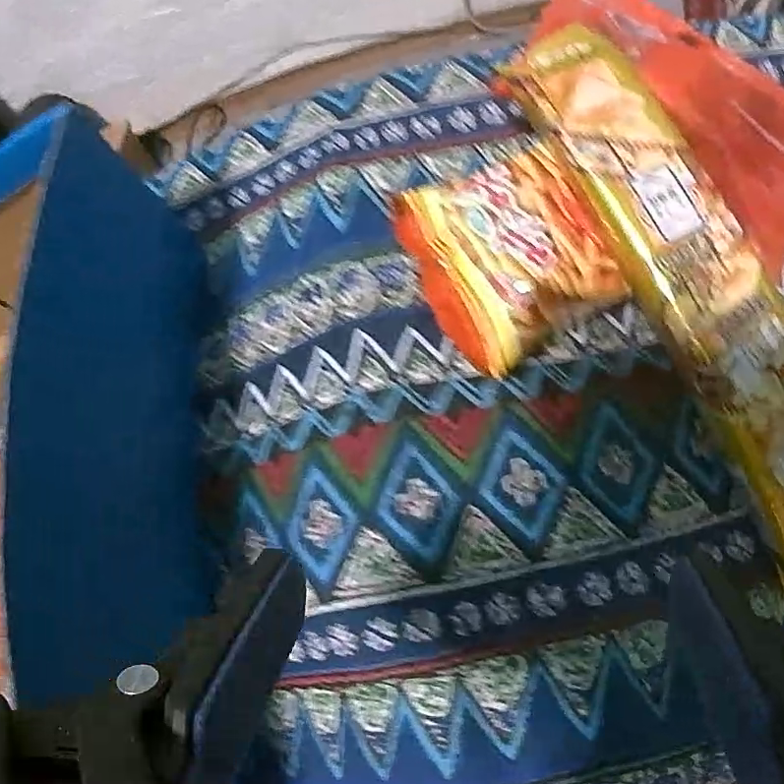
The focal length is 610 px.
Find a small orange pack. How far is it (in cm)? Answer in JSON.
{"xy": [508, 267], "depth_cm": 20.5}
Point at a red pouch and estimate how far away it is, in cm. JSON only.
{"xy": [714, 129], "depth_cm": 21.1}
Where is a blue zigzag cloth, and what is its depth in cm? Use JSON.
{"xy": [488, 768], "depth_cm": 17.1}
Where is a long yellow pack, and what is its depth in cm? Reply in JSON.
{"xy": [724, 326], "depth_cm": 17.9}
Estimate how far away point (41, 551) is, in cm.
13.0
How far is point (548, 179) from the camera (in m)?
0.210
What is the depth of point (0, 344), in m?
0.282
